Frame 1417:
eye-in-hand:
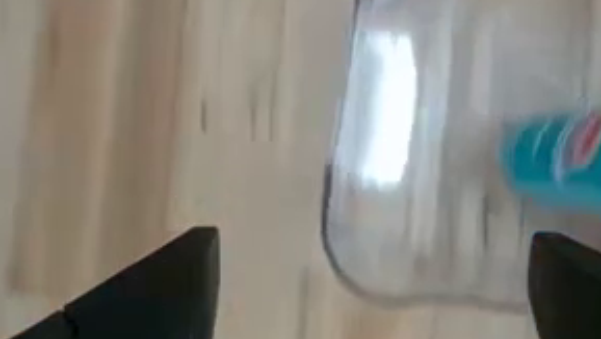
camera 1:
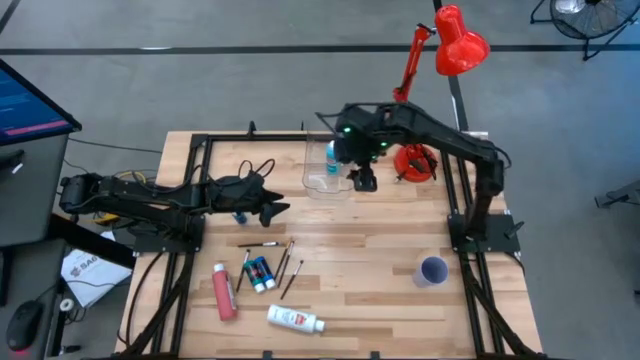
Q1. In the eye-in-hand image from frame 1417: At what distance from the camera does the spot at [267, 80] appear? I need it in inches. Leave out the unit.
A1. 14.6

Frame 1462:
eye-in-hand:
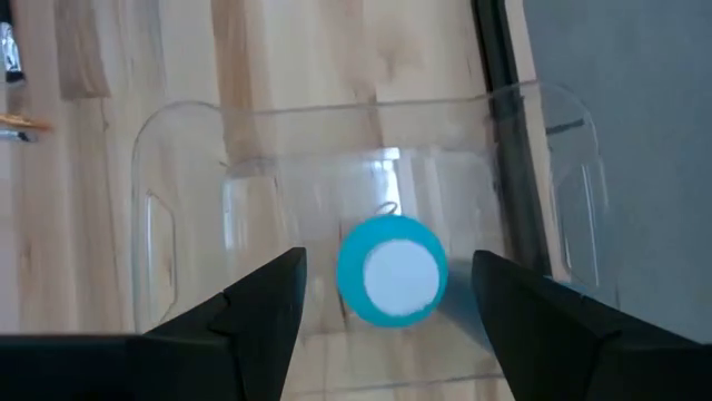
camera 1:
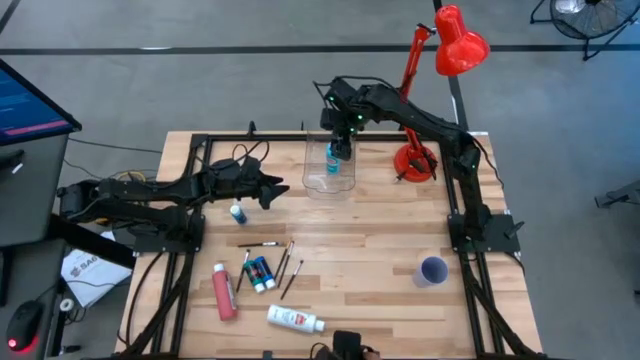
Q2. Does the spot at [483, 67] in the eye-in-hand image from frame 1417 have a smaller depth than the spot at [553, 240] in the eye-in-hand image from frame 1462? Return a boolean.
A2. False

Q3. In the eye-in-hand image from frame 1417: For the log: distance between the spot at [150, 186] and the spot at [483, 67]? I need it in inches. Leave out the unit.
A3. 7.8

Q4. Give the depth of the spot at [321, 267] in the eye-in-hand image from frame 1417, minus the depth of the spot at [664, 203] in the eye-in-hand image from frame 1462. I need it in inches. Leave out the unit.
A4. -32.3

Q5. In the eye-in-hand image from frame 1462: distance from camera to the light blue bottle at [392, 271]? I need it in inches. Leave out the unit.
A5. 5.4

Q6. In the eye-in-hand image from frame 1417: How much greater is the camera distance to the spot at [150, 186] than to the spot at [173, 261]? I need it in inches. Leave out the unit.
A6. 10.9

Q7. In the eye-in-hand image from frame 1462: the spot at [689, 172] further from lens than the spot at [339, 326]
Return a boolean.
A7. True

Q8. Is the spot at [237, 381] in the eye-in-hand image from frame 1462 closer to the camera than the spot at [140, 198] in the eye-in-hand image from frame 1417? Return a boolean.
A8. True

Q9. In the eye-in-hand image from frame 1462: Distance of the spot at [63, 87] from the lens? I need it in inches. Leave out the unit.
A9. 11.9

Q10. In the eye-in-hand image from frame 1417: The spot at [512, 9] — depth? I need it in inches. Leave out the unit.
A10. 15.0

